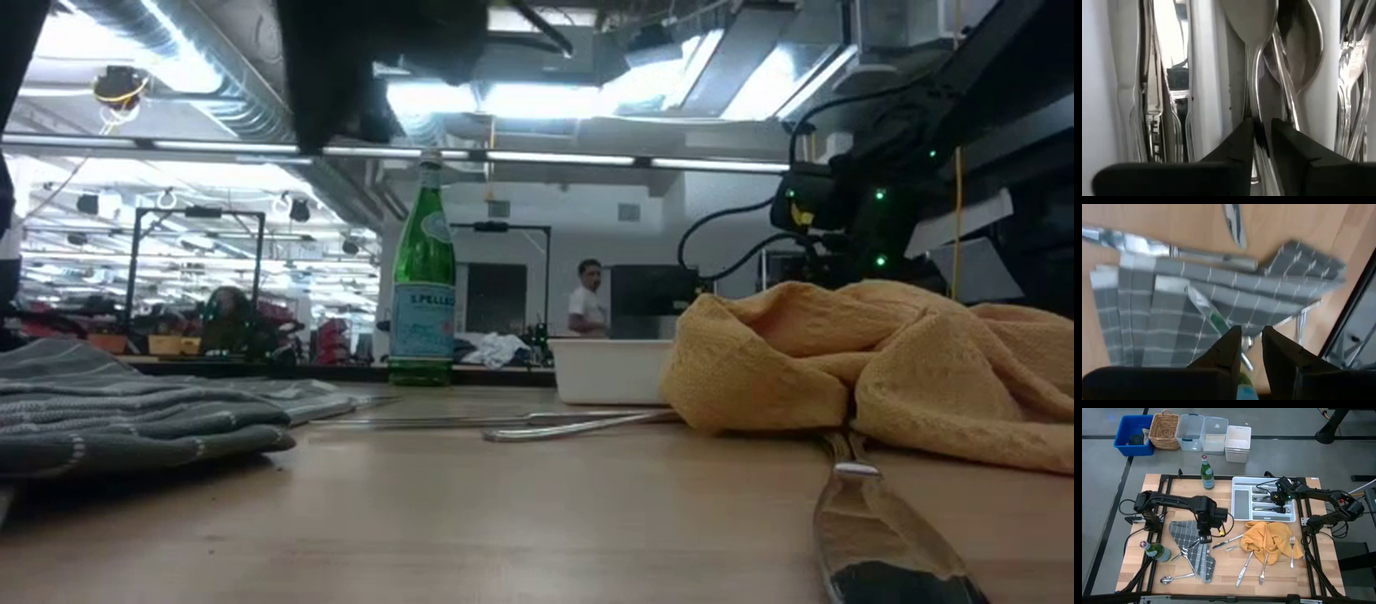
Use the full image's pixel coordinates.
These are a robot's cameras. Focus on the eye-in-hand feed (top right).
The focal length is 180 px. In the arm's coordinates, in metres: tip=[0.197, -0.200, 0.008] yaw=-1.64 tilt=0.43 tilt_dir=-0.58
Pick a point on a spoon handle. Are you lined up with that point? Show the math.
Spoon handle: pixel (1255, 117)
Going straight down, the gripper lands at: (1261, 127)
Offset right in the image ≈ -0.007 m
Offset up in the image ≈ 0.008 m
Image right, in the arm's axes = (cos(yaw), sin(yaw)) = (cos(-1.64), sin(-1.64)) = (-0.069, -0.998)
Image up, in the arm's axes = (-sin(yaw), cos(yaw)) = (0.998, -0.069)
Move = offset right * image right + offset up * image up = -0.007 * (-0.069, -0.998) + 0.008 * (0.998, -0.069) = (0.008, 0.006) m
Target = tip + move = (0.197, -0.200) + (0.008, 0.006) = (0.205, -0.194) m
Length of the move = sqrt(0.008^2 + 0.006^2) = 0.010 m
Lined up (within 0.02 m)? 0.010 < 0.02, so yes
